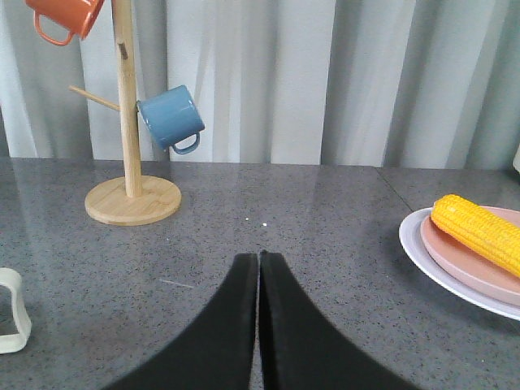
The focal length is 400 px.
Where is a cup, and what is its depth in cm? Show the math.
Location: (171, 114)
Edges: (150, 132), (197, 111)
Size in the image = sqrt((197 - 150)**2 + (132 - 111)**2) = 51 px
Actual size ~ 6.5 cm
Depth = focal length * actual size / size in the image = 400 * 6.5 / 51 = 51.0 cm
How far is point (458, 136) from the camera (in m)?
0.779
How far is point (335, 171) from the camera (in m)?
0.743
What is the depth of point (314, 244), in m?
0.522
